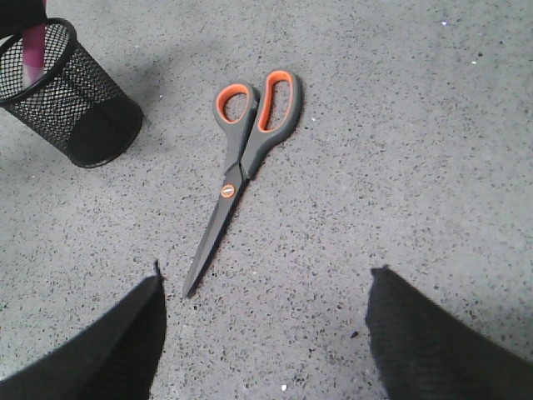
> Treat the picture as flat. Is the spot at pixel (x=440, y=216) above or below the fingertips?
above
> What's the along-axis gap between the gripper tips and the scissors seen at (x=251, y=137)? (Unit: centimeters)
21.6
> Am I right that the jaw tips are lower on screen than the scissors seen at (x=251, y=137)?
yes
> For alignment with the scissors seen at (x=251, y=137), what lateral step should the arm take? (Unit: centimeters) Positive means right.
-1.2
